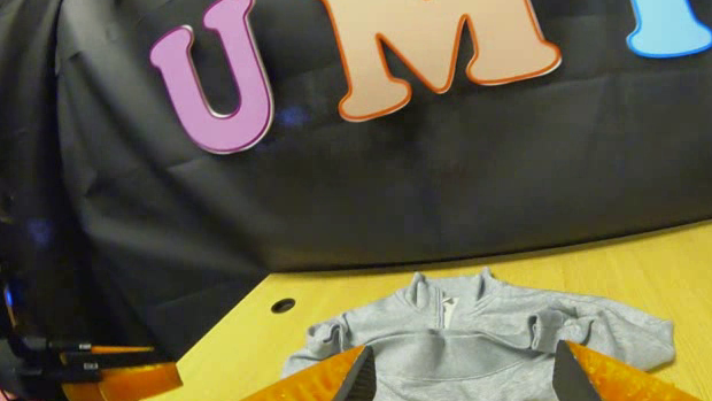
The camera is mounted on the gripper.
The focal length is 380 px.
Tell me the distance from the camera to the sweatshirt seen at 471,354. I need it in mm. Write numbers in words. Four hundred three millimetres.
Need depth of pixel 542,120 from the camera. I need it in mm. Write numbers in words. Five hundred nine millimetres.
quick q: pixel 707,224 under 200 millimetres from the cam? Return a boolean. False
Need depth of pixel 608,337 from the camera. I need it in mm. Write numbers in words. Three hundred twenty-one millimetres.
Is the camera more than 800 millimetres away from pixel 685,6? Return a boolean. False
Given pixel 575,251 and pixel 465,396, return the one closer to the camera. Pixel 465,396.
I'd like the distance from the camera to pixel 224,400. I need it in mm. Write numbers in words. Four hundred sixty-three millimetres.
